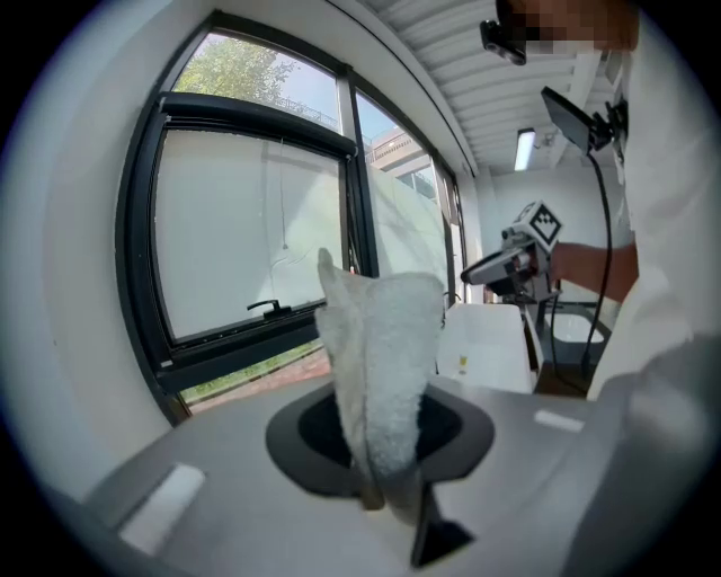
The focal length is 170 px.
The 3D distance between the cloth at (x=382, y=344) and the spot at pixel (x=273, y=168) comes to 2.7 ft.
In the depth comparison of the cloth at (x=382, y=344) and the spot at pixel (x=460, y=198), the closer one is the cloth at (x=382, y=344).
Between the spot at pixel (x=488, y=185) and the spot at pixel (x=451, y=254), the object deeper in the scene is the spot at pixel (x=488, y=185).
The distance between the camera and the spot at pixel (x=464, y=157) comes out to 6.0 ft.
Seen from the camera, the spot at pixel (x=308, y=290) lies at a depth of 2.4 ft.
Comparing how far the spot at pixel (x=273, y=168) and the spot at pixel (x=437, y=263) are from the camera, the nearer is the spot at pixel (x=273, y=168).
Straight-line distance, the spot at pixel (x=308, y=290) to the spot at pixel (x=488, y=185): 10.2 ft.
